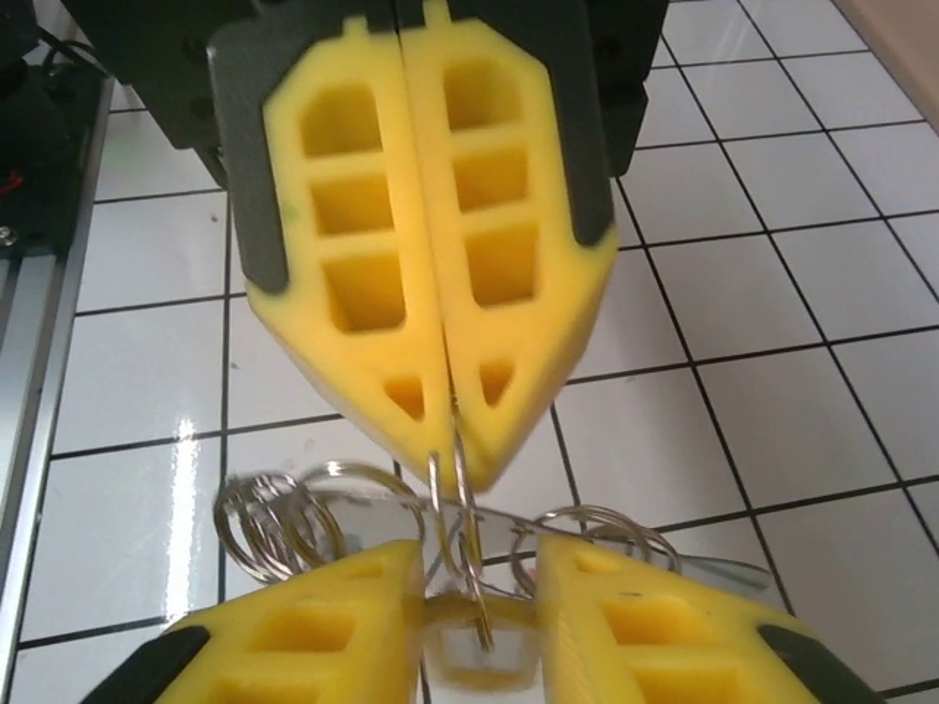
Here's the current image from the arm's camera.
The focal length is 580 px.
### A card covers exactly one half of the image, left or right. Which half must it be if the metal strip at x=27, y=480 is showing?
right

### Could a small leftward step, from the camera's view, help line the gripper up with the white floor tile at x=728, y=286?
no

### Which way should I push the white floor tile at x=728, y=286 to get it closer to the metal strip: right or left, from the camera's view?
left

### Viewed upside down, would the white floor tile at x=728, y=286 look lower in the photo than the metal strip?
yes

